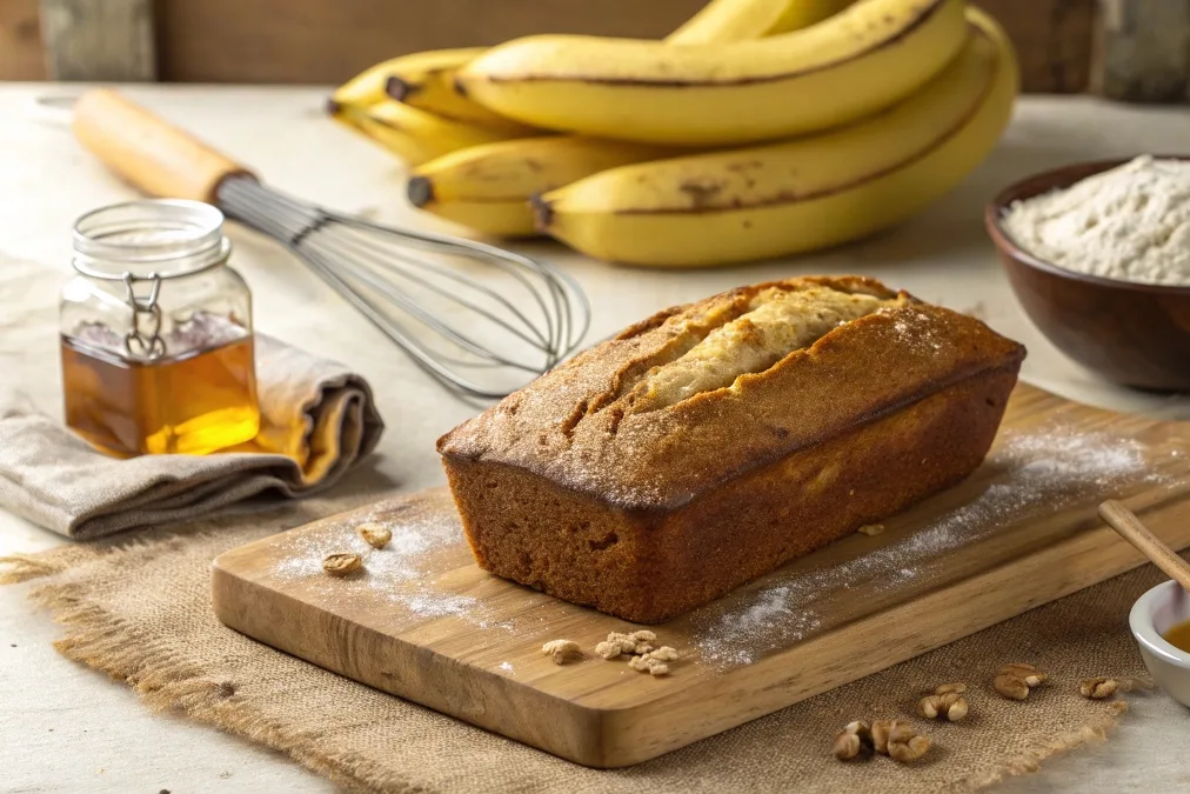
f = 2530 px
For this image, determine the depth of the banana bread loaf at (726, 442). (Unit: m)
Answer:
0.811 m
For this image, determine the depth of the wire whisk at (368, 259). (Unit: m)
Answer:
1.143 m
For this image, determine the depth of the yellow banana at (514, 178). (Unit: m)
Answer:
1.177 m
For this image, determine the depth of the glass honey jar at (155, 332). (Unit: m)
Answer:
0.930 m
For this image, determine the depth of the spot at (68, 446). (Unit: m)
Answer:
0.927 m
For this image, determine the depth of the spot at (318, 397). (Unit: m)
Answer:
0.959 m
